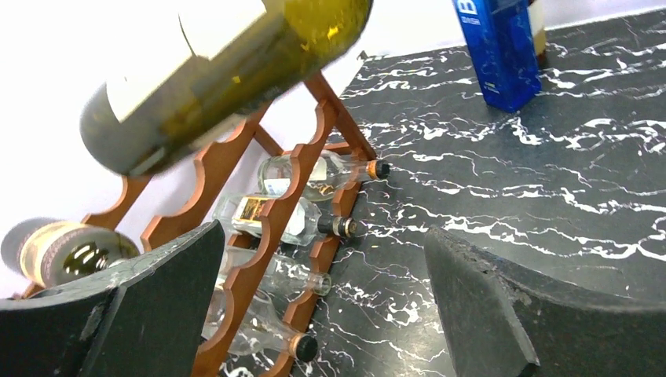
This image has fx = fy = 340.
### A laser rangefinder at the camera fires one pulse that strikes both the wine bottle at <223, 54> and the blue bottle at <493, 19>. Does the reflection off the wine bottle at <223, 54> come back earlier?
yes

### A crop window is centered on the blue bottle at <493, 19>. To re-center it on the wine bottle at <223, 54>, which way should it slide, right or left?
left

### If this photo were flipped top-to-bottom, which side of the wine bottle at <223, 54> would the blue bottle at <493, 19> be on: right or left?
right

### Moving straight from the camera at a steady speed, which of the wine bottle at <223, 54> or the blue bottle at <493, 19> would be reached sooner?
the wine bottle

